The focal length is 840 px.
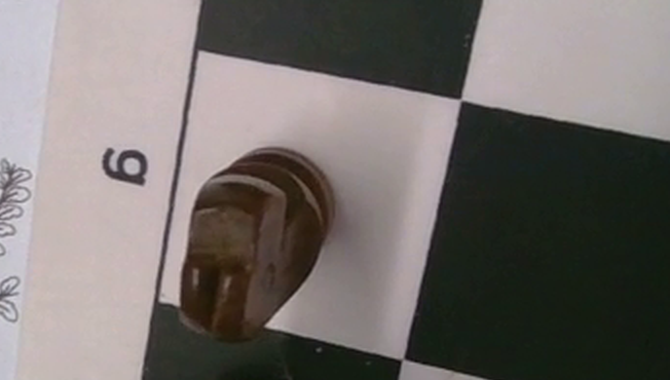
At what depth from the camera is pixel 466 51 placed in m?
0.113

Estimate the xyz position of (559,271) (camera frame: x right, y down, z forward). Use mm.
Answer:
(29, 11, 117)

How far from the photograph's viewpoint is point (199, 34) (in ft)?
0.378

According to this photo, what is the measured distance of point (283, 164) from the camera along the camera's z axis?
113mm

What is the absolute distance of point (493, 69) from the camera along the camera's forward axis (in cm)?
11.3

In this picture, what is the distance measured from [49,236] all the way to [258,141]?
0.035 m

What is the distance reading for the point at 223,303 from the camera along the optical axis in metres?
0.083

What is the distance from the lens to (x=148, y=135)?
0.118 meters

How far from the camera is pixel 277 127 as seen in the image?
11.7cm

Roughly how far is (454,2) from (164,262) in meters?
0.054

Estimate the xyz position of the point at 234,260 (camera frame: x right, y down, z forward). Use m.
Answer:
(-0.010, 0.007, 0.082)

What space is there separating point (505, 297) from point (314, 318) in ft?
0.087

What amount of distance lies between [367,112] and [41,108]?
4.8 cm

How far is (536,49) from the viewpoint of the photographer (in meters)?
0.112

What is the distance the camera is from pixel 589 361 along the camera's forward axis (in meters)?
0.119

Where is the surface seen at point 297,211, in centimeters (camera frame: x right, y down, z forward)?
(-0.5, 0.2, 9.8)

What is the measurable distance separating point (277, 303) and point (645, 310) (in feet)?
0.174

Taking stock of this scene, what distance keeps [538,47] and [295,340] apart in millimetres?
52
